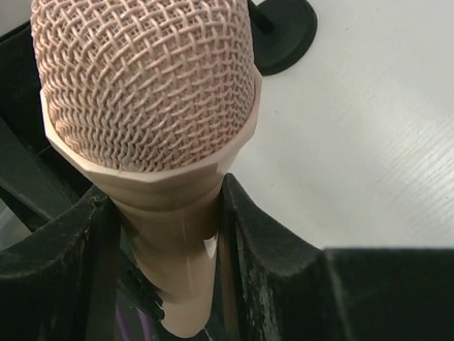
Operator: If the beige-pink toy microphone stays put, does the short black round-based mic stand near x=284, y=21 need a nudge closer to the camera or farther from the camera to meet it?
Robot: closer
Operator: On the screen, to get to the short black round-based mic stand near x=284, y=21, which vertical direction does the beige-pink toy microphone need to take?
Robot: up
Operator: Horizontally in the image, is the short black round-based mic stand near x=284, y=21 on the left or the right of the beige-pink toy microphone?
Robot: right
